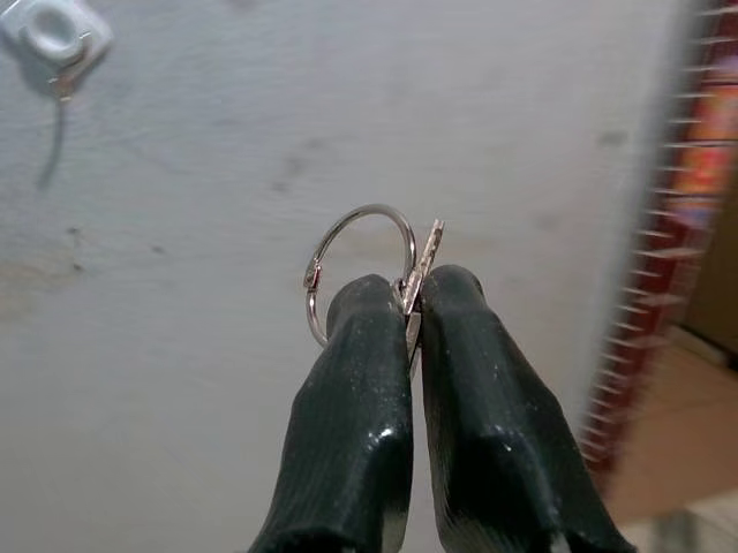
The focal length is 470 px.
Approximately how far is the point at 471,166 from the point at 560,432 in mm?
344

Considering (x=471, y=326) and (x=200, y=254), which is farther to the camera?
(x=200, y=254)

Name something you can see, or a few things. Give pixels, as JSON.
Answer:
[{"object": "key ring", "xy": [359, 256]}, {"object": "keys", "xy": [418, 267]}]

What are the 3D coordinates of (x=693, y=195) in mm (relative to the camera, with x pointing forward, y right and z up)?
(418, 292, 68)

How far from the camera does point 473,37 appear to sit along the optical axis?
34.4 cm

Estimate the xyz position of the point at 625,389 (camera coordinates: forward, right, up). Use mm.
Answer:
(497, 274, -125)

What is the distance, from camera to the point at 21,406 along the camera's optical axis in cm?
35.3

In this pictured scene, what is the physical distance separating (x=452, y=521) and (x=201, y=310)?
1.085 feet

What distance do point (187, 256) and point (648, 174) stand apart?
400mm

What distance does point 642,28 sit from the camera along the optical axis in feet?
1.231

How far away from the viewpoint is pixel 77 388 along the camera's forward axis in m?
0.360

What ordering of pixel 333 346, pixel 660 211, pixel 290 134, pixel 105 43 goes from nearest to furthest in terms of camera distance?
pixel 333 346
pixel 105 43
pixel 290 134
pixel 660 211

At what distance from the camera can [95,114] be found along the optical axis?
29.2cm

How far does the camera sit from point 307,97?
0.328 metres

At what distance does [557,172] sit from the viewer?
1.330ft

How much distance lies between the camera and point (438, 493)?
68 millimetres

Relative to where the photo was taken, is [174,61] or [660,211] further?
[660,211]

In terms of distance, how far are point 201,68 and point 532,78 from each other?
0.245 metres
